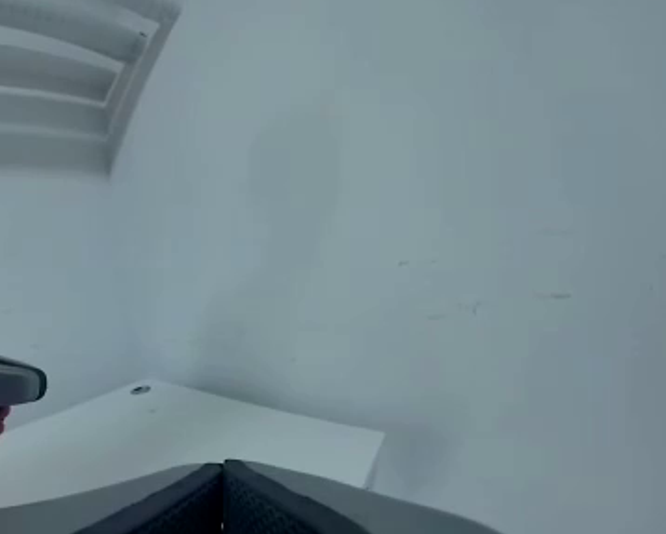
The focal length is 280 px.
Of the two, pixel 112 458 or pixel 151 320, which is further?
pixel 151 320

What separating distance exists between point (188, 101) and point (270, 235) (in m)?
0.51

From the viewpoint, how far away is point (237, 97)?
681 mm

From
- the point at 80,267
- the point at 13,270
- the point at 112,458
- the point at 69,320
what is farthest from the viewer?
the point at 80,267

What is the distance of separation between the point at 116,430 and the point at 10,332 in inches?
21.90

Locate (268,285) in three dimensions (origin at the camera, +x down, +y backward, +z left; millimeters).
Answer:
(43, -674, 152)

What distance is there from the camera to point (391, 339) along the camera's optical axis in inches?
22.86

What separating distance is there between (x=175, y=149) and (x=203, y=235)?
303 mm

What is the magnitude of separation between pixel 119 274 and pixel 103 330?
0.792 ft

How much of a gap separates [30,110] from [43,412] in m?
1.16

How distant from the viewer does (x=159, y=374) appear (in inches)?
33.37

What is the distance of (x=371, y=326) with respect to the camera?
1.950ft

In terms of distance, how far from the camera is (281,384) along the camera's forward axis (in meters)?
0.67

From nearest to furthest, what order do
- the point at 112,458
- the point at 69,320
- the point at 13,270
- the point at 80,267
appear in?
the point at 112,458, the point at 13,270, the point at 69,320, the point at 80,267

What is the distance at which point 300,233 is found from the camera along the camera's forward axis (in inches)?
25.24

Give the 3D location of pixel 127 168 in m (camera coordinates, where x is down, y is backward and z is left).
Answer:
(-0.411, -0.858, 0.725)

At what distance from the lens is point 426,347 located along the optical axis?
0.56m

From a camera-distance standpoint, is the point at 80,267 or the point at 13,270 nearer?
the point at 13,270

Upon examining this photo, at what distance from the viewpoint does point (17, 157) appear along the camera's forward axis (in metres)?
0.58

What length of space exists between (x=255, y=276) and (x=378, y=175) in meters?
0.36

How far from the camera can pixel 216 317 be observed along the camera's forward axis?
2.408 ft

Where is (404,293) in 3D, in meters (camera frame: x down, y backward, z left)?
(0.048, -0.573, -0.140)

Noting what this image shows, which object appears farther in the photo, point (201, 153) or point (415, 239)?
point (201, 153)
